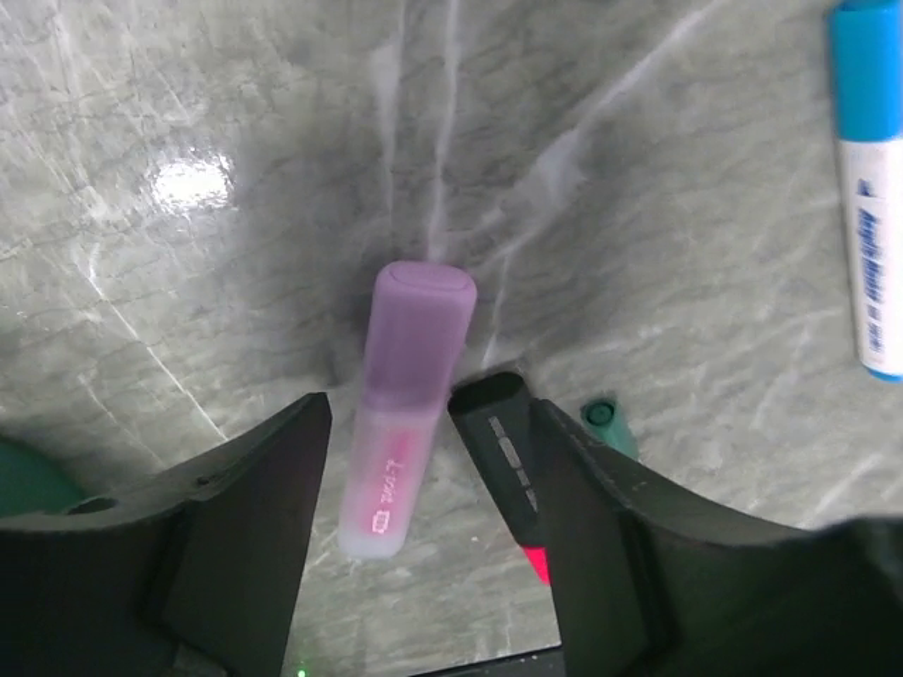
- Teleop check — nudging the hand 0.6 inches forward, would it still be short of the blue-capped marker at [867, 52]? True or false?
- True
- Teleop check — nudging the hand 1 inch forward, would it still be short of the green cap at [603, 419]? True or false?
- False
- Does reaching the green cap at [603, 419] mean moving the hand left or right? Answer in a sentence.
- Relative to my fingers, the green cap at [603, 419] is on my right.
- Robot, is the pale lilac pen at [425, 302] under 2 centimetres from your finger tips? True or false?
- False
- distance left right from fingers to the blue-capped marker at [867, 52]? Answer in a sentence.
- The lateral offset of the blue-capped marker at [867, 52] from the gripper fingertips is 9.2 centimetres to the right.
